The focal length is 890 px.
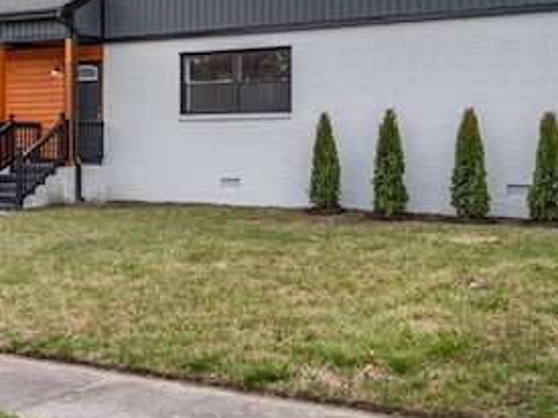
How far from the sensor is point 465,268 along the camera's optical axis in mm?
7851

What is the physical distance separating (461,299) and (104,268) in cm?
327

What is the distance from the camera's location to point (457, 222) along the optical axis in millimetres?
11773

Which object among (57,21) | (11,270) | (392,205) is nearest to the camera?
(11,270)

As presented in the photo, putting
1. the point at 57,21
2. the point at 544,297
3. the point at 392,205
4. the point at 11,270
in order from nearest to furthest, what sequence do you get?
the point at 544,297 → the point at 11,270 → the point at 392,205 → the point at 57,21

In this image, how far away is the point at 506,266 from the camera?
7.86 m

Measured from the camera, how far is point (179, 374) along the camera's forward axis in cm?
561

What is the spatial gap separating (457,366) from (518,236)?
4.76 metres

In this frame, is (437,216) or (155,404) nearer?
(155,404)

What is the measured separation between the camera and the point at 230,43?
1402 centimetres

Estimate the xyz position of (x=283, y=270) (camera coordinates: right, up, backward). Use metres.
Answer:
(0.03, -0.54, -7.97)

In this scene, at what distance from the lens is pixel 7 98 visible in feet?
54.1

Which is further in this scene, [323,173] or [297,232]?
[323,173]

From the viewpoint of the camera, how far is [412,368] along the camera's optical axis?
542 centimetres

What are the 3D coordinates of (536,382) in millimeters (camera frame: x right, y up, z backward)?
(1417, -954, -5165)

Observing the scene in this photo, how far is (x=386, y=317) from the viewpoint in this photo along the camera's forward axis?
6.38 meters

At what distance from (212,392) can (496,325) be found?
2013 mm

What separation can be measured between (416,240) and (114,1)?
26.1 feet

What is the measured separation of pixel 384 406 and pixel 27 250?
531 centimetres

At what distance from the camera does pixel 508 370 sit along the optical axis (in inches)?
210

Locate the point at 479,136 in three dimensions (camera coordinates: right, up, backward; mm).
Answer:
(2647, 968, -12042)

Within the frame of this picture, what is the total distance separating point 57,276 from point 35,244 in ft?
5.79

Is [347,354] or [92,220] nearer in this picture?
[347,354]
